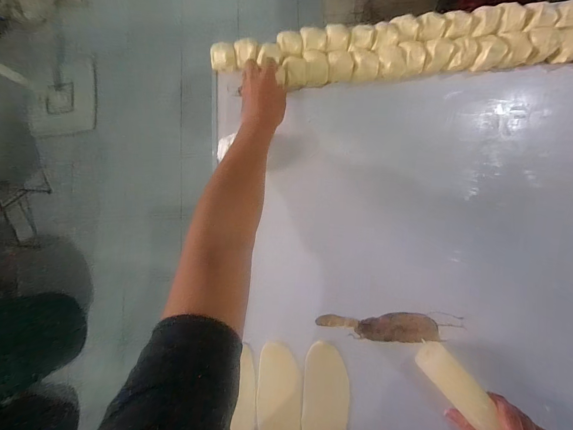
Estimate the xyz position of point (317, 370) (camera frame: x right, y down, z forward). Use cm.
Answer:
(5.5, 27.4, 50.2)

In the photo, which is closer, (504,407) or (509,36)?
(504,407)

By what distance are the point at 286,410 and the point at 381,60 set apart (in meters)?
0.635

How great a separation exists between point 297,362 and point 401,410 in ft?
0.621

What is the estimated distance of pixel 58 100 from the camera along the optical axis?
151.9 cm

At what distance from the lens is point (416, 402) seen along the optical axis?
476 millimetres

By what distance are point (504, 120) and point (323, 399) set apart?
592 millimetres

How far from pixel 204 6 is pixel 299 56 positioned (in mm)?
1384

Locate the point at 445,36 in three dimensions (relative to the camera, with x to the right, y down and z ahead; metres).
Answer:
(0.276, -0.310, 0.494)

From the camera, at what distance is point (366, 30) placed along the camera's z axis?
0.506m

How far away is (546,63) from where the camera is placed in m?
0.492

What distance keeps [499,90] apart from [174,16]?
5.594 feet

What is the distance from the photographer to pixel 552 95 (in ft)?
1.640

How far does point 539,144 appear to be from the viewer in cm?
50.7

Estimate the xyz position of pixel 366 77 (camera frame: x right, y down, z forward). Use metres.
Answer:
(0.146, -0.250, 0.517)

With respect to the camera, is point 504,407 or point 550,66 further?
point 550,66

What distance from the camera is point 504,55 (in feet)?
1.573

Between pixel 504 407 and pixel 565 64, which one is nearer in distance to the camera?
pixel 504 407

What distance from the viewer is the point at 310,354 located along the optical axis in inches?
19.88

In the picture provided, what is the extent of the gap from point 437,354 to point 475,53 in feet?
1.648

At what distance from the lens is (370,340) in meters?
0.499
